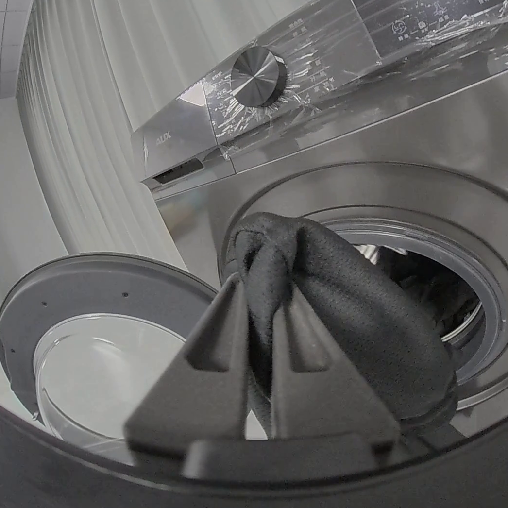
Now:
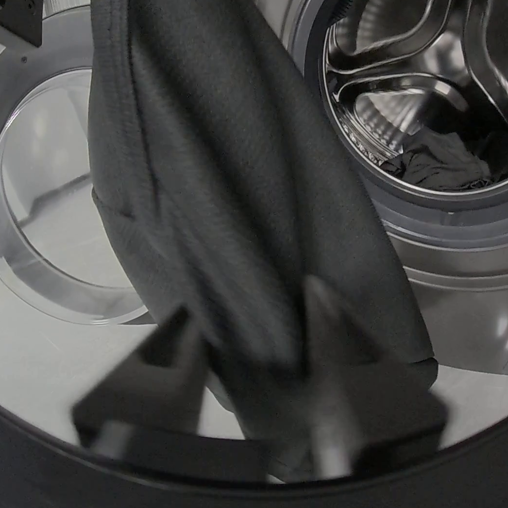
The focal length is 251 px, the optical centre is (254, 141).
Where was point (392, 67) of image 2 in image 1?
hidden
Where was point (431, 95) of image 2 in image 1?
[383, 248]
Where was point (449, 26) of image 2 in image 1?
hidden
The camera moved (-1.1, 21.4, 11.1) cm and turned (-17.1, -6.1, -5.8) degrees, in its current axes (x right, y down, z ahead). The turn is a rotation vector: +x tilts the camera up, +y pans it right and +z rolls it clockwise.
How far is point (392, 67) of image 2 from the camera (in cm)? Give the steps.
In image 1: hidden, so can't triangulate
Depth: about 47.3 cm
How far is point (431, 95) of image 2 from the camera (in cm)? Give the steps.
In image 1: (383, 248)
Lens distortion: too large to triangulate
Depth: about 43.3 cm
